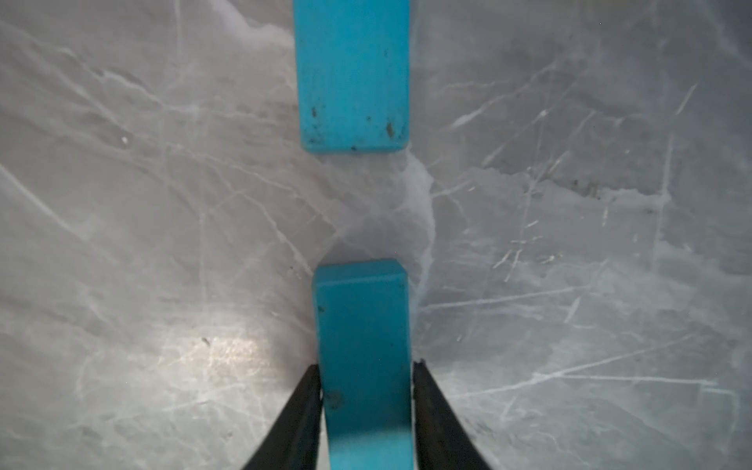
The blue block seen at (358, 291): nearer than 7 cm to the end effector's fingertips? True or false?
True
